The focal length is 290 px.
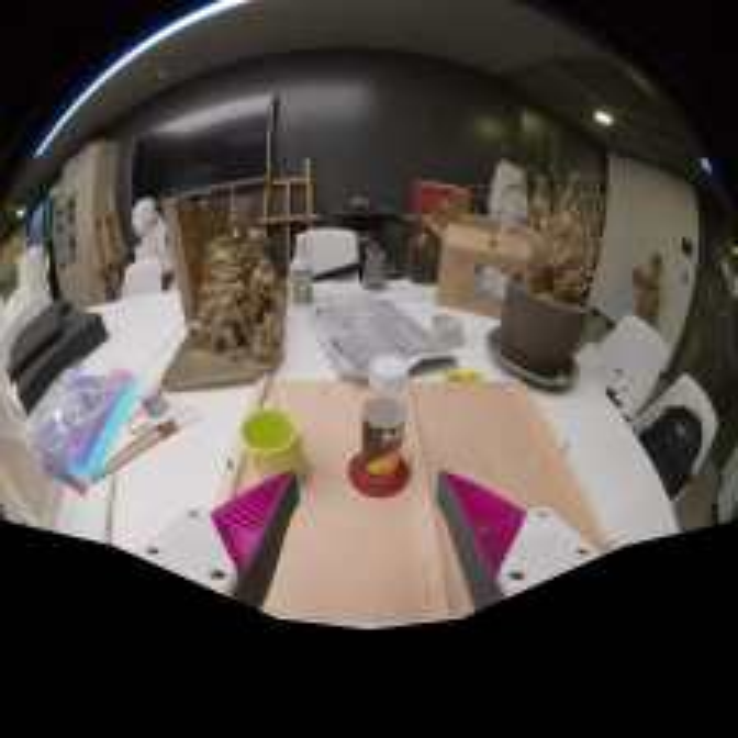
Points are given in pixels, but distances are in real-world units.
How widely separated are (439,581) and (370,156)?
8.522ft

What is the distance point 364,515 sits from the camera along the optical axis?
344 millimetres

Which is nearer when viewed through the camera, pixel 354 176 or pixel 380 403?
pixel 380 403

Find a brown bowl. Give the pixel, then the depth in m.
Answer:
[535, 331], 0.543 m

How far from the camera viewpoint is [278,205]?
2070mm

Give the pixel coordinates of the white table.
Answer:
(611, 466)

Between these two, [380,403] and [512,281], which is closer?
[380,403]

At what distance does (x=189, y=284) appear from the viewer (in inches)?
20.94

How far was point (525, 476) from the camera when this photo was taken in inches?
15.42

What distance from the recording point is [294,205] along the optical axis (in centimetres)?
209.6

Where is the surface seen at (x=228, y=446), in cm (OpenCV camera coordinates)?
(-23.4, 13.0, 42.1)

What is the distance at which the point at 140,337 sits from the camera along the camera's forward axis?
2.300 ft

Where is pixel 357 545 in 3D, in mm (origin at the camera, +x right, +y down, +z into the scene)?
(-17, 220, 308)

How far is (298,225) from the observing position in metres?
2.196

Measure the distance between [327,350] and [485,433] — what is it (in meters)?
0.383

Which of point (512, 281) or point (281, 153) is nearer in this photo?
point (512, 281)

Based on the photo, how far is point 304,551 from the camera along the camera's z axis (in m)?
0.294

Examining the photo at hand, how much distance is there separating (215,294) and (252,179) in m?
1.918

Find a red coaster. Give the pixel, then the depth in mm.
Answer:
[377,489], 377 mm

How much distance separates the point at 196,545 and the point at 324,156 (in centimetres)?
256.9

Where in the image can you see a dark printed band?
(383, 429)

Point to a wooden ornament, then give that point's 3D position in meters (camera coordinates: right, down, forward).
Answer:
[232, 304], at (-0.280, -0.127, 0.525)

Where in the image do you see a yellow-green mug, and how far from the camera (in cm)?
(271,439), 39.2 cm
